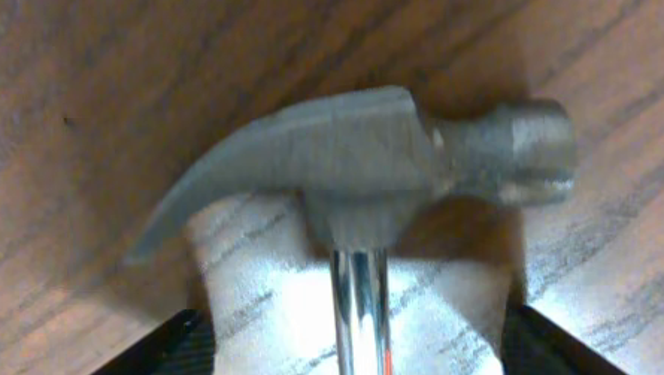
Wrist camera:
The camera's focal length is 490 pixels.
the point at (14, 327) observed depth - 10 cm.
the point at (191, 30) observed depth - 7 cm.
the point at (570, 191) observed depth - 8 cm.
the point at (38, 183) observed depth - 9 cm.
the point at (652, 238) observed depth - 9 cm.
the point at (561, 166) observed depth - 7 cm.
